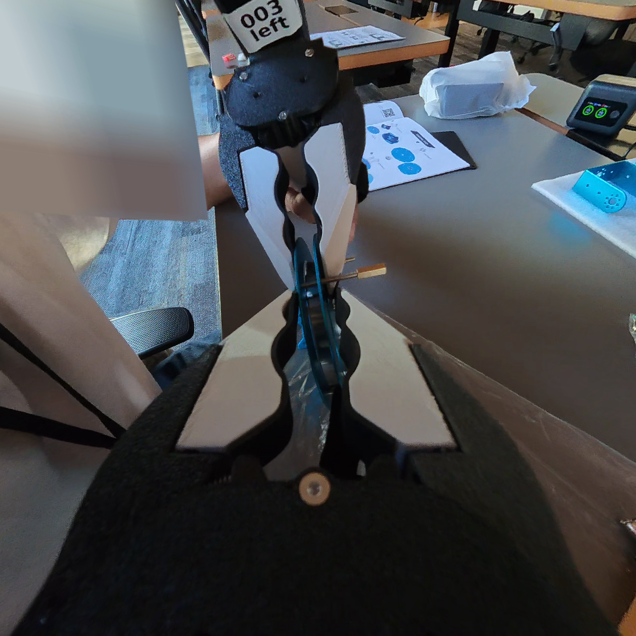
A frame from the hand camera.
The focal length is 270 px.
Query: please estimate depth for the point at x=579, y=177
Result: It's roughly 36.3 centimeters from the lens.
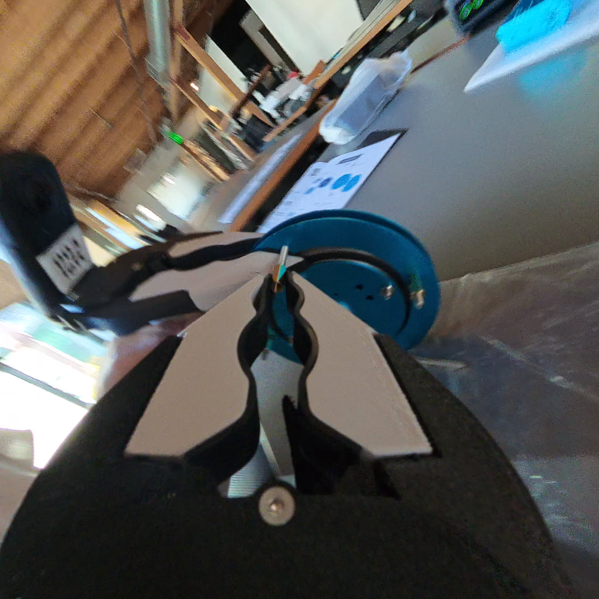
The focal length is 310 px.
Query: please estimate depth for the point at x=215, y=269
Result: It's roughly 17.1 centimeters from the lens.
